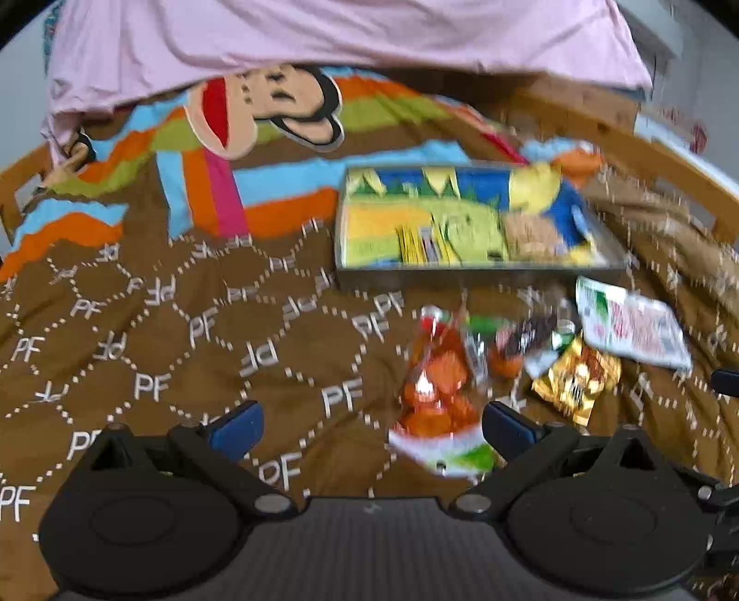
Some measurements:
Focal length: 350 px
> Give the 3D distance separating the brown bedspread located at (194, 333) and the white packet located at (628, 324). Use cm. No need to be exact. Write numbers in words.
forty-three centimetres
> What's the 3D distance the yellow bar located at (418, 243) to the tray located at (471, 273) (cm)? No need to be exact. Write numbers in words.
eight centimetres
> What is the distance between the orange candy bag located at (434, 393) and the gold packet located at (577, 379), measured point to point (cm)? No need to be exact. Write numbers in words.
fourteen centimetres
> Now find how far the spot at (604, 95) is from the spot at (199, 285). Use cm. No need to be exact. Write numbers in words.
seventy-nine centimetres
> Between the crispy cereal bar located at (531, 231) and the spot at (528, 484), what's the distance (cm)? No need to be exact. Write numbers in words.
forty centimetres
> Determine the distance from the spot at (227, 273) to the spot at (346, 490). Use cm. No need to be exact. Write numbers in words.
twenty-six centimetres
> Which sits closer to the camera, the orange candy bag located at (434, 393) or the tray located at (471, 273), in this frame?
the orange candy bag
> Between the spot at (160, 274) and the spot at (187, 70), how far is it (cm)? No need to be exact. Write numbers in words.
fifty-six centimetres
